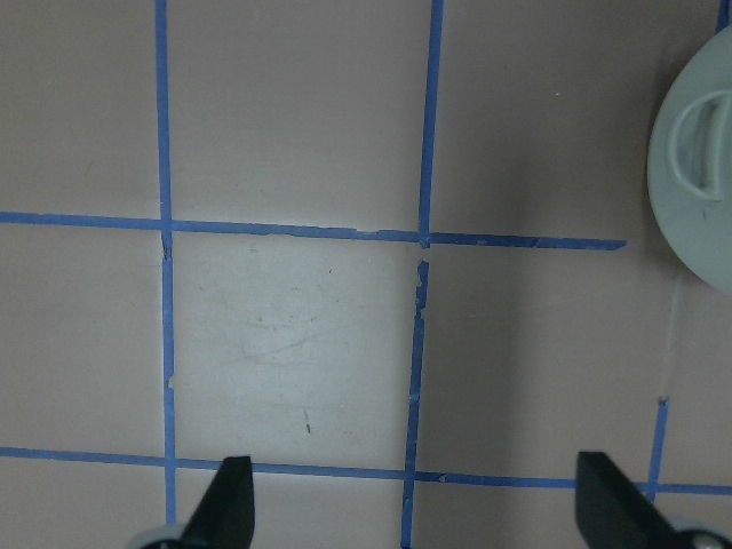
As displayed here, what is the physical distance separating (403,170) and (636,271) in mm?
233

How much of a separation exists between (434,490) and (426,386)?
0.109 m

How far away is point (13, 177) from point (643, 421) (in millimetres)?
634

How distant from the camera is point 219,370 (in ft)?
1.677

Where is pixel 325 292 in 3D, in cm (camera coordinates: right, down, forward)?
(-4.1, 1.4, 49.5)

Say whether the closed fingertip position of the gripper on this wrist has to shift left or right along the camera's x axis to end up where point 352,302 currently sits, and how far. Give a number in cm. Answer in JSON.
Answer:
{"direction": "left", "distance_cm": 2.8}

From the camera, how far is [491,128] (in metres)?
0.467

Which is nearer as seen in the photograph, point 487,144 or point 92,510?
point 487,144

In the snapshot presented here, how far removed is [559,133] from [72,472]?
573 millimetres

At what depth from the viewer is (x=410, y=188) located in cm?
47.8

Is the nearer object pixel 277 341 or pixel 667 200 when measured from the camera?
pixel 667 200

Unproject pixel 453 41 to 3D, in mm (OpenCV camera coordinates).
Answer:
(73, -202, 456)

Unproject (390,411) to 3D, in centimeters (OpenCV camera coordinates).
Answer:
(2.1, 13.0, 51.4)

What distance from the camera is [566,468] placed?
20.45 inches

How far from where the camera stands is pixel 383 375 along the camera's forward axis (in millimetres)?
508

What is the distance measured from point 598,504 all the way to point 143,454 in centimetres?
50.2

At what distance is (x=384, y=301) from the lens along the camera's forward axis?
49.6 cm

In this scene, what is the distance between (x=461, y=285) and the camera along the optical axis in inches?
19.35

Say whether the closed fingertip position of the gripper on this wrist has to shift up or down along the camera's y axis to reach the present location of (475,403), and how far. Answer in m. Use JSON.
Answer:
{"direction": "down", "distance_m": 0.064}

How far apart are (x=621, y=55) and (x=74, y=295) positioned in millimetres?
540

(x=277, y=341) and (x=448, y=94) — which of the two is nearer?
(x=448, y=94)

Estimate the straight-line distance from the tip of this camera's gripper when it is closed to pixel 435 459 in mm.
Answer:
385

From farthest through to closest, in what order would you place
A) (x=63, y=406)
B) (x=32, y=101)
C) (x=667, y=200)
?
(x=63, y=406)
(x=32, y=101)
(x=667, y=200)

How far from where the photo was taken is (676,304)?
489 mm

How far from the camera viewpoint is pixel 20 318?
50.8 centimetres

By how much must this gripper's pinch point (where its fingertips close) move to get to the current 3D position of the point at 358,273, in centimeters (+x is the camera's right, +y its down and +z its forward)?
(-2.2, -6.0, 33.2)

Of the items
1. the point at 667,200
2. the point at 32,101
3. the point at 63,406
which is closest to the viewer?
the point at 667,200
